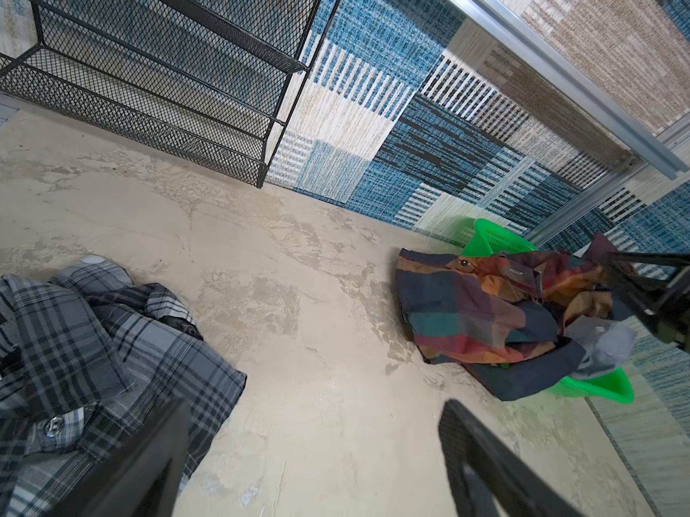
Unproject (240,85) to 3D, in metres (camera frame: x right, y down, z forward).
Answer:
(-0.166, -0.255, 0.432)

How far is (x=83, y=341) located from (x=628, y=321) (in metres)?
0.955

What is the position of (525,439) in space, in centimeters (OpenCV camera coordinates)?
(29.3, 27.8, 52.3)

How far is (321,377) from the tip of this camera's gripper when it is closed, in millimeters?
304

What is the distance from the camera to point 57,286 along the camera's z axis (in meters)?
0.228

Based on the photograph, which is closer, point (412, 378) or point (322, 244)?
point (412, 378)

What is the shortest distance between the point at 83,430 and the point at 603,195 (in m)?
1.034

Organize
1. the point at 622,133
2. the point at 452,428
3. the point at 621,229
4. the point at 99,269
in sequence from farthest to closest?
1. the point at 621,229
2. the point at 622,133
3. the point at 99,269
4. the point at 452,428

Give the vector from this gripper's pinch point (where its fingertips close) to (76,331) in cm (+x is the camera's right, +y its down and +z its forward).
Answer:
(-21.3, 0.9, 12.4)

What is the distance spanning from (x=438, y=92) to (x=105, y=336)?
0.593 m

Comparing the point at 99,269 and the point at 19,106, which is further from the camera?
the point at 19,106

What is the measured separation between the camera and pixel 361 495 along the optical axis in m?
0.331

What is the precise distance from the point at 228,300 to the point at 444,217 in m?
0.598

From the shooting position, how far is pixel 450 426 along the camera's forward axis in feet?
0.329

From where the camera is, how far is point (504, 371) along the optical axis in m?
0.488

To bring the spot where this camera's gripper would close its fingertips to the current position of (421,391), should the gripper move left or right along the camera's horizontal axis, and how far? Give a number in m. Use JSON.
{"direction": "right", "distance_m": 0.124}

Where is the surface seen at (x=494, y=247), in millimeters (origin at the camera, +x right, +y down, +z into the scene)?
(376, -29, 790)

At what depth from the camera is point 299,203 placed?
0.575 metres

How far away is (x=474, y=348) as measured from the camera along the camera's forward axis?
46.0 centimetres

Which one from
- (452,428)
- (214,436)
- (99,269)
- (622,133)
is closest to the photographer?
(452,428)

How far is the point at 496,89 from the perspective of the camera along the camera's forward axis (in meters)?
0.555

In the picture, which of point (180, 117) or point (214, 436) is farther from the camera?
point (180, 117)

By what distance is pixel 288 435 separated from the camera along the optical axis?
321 millimetres

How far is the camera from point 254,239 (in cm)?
45.7

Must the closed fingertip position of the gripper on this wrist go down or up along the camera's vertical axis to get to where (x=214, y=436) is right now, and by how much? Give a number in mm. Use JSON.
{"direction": "down", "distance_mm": 106}

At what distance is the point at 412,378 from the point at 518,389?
0.549 feet

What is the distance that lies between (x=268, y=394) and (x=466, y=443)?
28.9 cm
